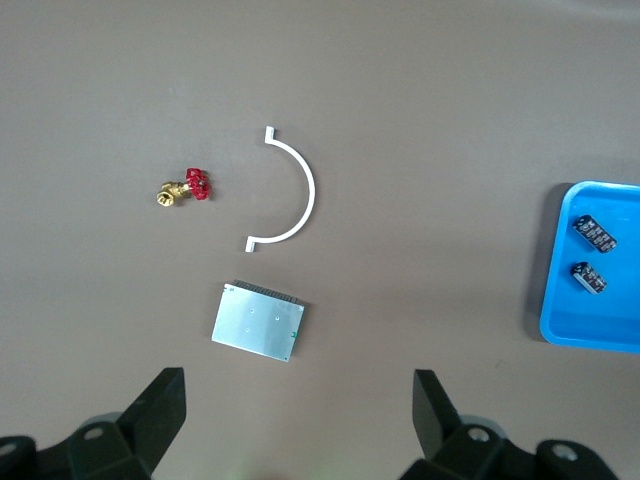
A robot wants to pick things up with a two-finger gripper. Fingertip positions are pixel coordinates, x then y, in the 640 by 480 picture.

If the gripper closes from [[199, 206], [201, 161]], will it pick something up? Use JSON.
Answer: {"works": true}

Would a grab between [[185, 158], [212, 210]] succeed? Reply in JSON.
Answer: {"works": true}

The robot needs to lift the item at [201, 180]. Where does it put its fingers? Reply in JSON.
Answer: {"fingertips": [[194, 207], [207, 160]]}

